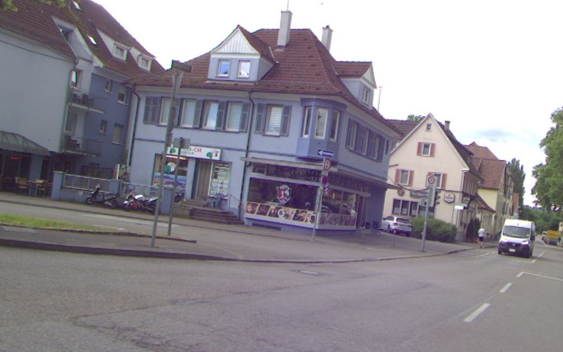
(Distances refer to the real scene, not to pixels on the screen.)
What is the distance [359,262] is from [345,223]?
46.8 feet

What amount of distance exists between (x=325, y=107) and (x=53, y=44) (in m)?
18.0

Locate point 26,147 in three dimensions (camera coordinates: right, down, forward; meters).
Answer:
(-15.02, -1.57, 34.72)

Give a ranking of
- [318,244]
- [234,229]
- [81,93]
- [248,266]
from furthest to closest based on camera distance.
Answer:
[81,93] > [234,229] > [318,244] > [248,266]

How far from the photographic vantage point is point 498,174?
72.0 m

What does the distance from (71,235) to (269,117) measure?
61.1ft

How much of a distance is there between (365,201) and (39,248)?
84.2 feet

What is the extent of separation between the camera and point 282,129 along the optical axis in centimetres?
3020

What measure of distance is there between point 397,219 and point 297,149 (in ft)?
53.0

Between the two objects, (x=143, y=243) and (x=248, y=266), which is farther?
(x=143, y=243)

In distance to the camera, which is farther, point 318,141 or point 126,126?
point 126,126

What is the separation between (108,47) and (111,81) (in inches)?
107

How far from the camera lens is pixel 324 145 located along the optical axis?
2884cm

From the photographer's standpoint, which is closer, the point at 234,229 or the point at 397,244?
the point at 234,229

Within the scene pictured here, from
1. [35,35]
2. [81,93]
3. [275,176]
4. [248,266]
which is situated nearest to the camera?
[248,266]

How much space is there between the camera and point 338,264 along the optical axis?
53.3 ft

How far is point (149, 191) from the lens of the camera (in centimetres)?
3419

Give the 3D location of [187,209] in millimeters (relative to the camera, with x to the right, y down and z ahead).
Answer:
(-4856, 1733, 29532)

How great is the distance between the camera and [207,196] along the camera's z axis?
33650 mm

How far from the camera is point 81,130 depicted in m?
38.9

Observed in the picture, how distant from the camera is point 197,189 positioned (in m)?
32.9

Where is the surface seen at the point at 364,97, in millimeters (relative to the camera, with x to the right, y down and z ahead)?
(5196, -4676, 33903)

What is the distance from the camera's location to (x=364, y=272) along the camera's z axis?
48.5ft
